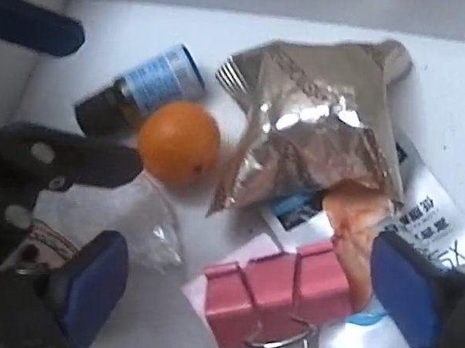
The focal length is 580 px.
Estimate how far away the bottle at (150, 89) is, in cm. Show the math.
Physical size ≈ 6.1 cm
Opposite edges: (78, 124), (197, 67)
Size in the image = √((197 − 78)² + (124 − 67)²) = 132 px
Depth = focal length × physical size ÷ size in the image = 580 × 6.1 ÷ 132 = 26.8 cm
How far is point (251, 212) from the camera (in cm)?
24.7
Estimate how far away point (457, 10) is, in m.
0.26
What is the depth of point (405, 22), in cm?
27.8
